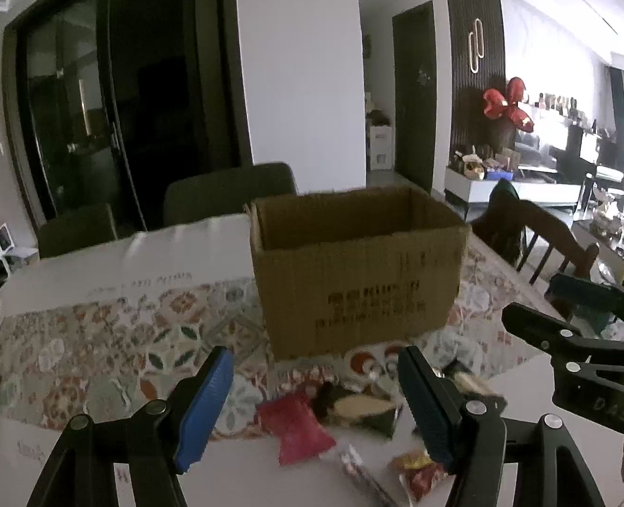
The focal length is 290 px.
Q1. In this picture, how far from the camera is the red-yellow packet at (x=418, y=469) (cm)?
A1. 18.6 cm

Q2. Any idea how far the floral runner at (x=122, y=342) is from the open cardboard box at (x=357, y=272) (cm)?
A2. 36.8 cm

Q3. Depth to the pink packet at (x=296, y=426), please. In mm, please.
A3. 233 mm

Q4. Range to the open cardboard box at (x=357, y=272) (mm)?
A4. 271 mm

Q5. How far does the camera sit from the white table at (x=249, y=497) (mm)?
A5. 186 mm

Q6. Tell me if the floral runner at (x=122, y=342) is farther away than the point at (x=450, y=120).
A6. no

